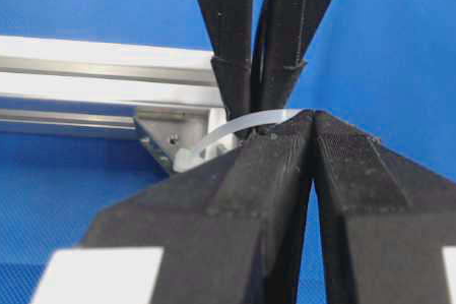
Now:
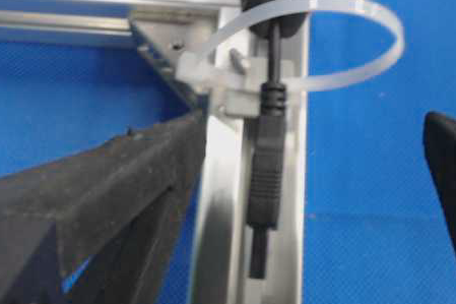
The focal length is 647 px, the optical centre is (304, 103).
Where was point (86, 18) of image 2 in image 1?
[98, 115]
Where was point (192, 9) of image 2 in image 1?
[186, 110]
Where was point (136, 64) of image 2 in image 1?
[139, 153]
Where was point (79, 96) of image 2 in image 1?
[90, 179]
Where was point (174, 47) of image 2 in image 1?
[171, 141]
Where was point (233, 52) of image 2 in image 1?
[219, 147]
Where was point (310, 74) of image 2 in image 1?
hidden
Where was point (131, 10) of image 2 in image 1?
[135, 110]
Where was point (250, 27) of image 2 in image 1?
[232, 133]
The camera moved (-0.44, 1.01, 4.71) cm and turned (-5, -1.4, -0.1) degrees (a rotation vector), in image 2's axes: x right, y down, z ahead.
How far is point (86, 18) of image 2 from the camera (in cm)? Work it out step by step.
Match in image 1: (98, 115)
Lens distortion: small
With the camera's turn undone = (98, 115) rotated by (5, 1.4, 0.1) degrees = (115, 58)
Parallax in y = 58 − 18 = 40 px
Pixels from centre = 58 − 103 = -45 px
Depth = (focal length × move down − pixels from centre × move ahead) / parallax = (647 × 1.01 − (-45) × 4.71) / 40 = (653.47 − (-211.95)) / 40 = 865.42 / 40 = 21.6 cm
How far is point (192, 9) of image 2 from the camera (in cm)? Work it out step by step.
Match in image 1: (186, 110)
Lens distortion: small
With the camera's turn undone = (186, 110) rotated by (5, 1.4, 0.1) degrees = (202, 53)
Parallax in y = 53 − 9 = 44 px
Pixels from centre = 53 − 103 = -50 px
Depth = (focal length × move down − pixels from centre × move ahead) / parallax = (647 × 1.01 − (-50) × 4.71) / 44 = (653.47 − (-235.5)) / 44 = 888.97 / 44 = 20.2 cm
